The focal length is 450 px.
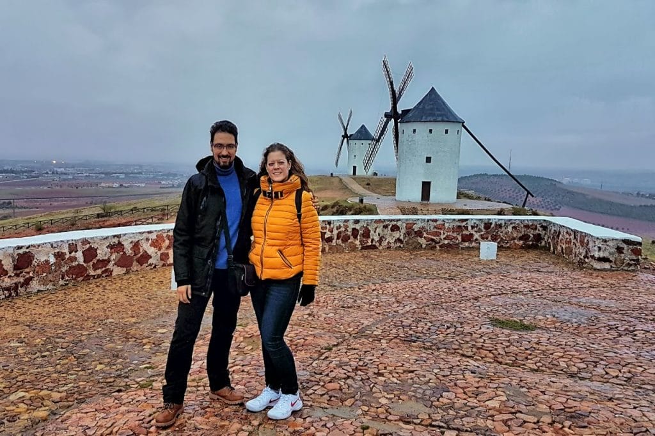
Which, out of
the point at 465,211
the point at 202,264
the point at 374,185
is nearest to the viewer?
the point at 202,264

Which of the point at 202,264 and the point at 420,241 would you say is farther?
the point at 420,241

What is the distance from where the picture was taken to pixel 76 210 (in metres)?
31.0

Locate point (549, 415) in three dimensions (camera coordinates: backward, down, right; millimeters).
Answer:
(-2455, 1076, 1209)

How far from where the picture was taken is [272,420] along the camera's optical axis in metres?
2.47

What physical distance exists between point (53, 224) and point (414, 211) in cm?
1847

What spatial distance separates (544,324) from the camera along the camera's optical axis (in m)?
4.17

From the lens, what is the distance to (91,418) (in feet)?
8.27

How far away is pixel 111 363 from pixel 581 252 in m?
6.61

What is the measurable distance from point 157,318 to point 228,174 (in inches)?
94.3

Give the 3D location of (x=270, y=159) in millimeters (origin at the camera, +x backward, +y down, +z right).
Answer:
(-2518, -327, -320)

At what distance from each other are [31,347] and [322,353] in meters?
2.27

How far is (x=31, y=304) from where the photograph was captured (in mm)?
4512

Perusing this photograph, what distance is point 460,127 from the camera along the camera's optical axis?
22281 millimetres

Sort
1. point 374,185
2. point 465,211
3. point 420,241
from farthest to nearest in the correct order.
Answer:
point 374,185 → point 465,211 → point 420,241

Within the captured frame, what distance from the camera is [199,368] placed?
320 cm

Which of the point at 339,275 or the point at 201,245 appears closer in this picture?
the point at 201,245

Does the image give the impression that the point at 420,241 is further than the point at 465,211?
No

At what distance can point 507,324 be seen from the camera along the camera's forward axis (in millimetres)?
4160

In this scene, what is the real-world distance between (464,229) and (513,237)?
0.93 metres

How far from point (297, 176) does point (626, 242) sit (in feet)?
19.6

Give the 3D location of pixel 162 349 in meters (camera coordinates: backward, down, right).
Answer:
(-3.61, 1.05, -1.32)

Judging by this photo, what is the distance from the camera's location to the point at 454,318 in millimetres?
4332
